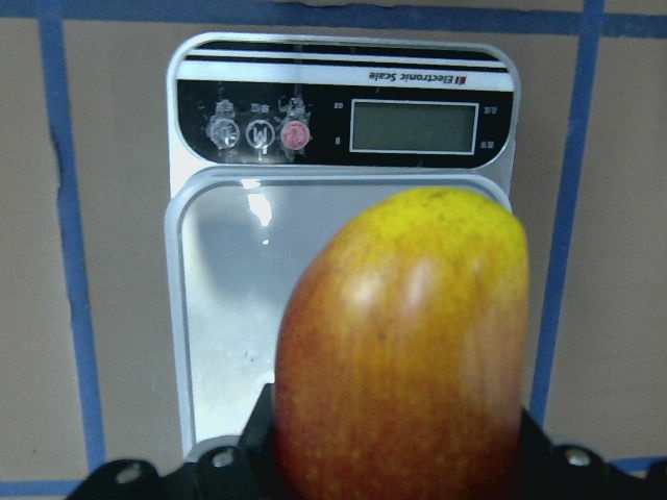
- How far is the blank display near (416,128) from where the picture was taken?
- Roughly 22.7 centimetres from the viewpoint.
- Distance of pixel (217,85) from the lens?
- 21.3 centimetres, roughly.
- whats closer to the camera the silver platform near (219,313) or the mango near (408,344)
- The mango is closer.
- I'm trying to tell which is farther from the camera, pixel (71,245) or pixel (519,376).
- It would be pixel (71,245).
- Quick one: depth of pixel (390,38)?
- Roughly 21.8 centimetres.
